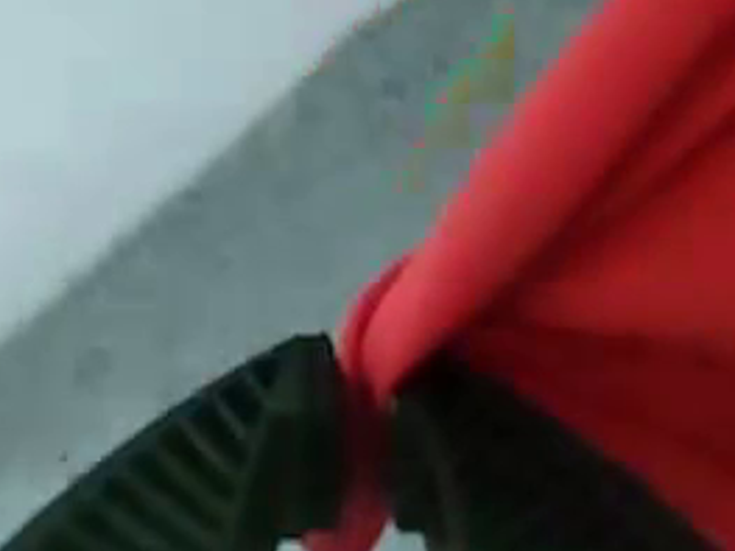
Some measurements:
What is the Euclidean distance between pixel x=26, y=158 and pixel x=90, y=32?
a: 0.155m b: 0.075m
Answer: b: 0.075m
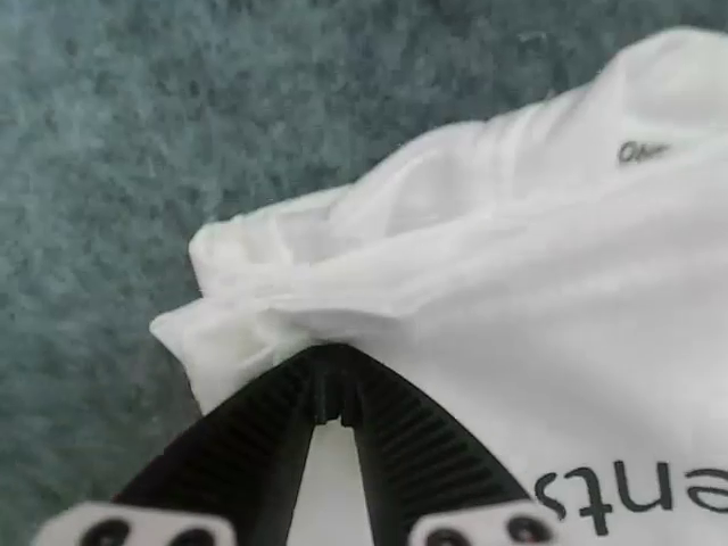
What is the Euclidean distance between pixel x=307, y=399 and pixel x=302, y=179?
a: 0.048m b: 0.028m c: 0.016m
Answer: a: 0.048m
